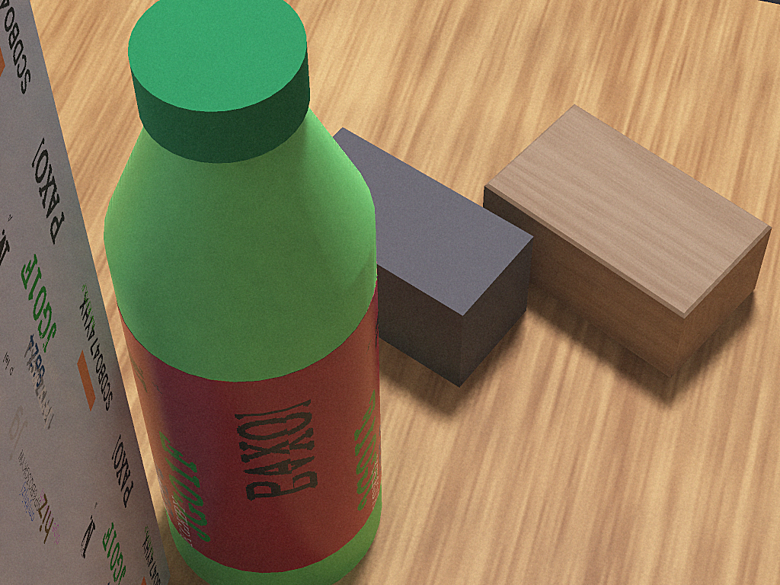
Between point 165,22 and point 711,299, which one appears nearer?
point 165,22

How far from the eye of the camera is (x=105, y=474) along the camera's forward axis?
0.34m

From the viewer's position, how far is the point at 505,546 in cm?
40.9

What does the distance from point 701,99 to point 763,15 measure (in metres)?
0.04

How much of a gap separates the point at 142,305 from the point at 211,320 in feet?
0.05

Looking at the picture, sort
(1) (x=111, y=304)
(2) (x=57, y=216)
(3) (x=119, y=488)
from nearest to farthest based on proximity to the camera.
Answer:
(2) (x=57, y=216), (3) (x=119, y=488), (1) (x=111, y=304)

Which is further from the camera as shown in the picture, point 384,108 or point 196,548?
point 384,108

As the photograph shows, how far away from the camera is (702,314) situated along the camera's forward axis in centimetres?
42.6

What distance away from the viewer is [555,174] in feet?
1.45

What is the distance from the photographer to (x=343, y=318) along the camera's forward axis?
0.32 meters

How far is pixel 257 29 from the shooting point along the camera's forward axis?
11.43 inches

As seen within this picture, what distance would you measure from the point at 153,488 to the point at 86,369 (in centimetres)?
11.3

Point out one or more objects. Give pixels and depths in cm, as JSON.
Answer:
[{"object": "block", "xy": [439, 265], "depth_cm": 41.9}]

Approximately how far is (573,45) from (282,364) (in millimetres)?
215

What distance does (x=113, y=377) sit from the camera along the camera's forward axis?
1.082 feet

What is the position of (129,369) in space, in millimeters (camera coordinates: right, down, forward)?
(-67, 20, 440)

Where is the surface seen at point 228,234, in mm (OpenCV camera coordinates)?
(-28, -10, 301)

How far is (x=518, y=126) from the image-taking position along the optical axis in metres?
0.49
